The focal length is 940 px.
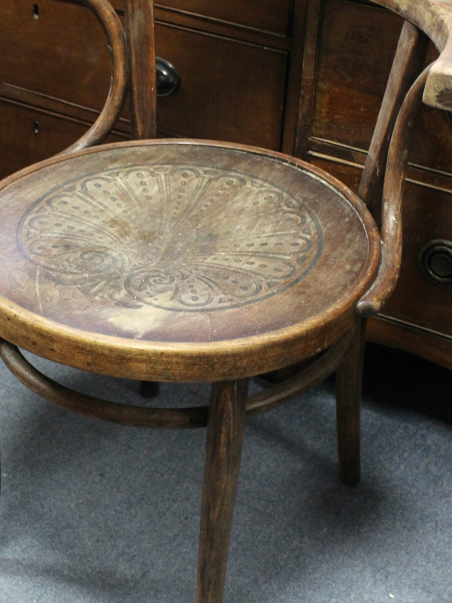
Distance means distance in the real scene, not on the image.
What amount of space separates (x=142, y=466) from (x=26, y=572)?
0.91 ft

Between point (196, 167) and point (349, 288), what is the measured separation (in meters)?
0.34

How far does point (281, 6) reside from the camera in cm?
142

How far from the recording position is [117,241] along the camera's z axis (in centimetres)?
115

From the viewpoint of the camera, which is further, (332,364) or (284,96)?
(284,96)

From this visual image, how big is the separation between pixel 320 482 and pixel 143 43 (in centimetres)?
77

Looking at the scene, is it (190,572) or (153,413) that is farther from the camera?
(190,572)

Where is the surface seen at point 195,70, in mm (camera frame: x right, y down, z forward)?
(-51, -384, 1544)

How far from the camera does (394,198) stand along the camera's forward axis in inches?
45.1

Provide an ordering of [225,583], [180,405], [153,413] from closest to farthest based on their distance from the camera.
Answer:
[153,413], [225,583], [180,405]

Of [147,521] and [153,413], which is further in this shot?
[147,521]

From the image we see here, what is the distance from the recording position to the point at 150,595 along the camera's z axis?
137 centimetres

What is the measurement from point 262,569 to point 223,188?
0.58 m

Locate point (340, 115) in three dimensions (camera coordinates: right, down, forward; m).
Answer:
(0.18, -0.29, 1.44)

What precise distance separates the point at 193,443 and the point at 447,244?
1.84 feet

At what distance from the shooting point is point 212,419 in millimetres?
1074

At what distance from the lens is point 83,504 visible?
59.3 inches

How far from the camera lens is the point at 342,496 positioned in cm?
157

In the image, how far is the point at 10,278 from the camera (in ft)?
3.51

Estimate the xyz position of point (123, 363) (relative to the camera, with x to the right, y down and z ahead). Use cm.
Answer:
(-11, 6, 98)

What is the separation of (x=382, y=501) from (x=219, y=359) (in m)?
0.69

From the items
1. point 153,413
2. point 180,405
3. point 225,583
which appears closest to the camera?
point 153,413

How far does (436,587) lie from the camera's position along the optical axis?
142cm
